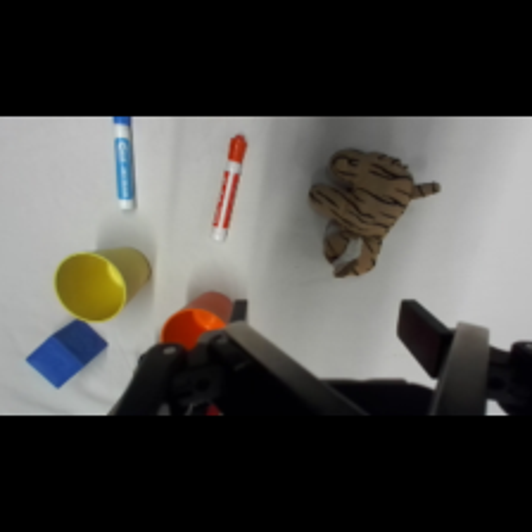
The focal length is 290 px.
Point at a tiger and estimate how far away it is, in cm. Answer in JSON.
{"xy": [359, 207], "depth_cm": 28.8}
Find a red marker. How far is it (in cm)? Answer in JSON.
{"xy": [229, 184], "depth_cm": 33.2}
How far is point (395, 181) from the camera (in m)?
0.27
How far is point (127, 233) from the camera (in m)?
0.37
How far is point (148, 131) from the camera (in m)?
0.34
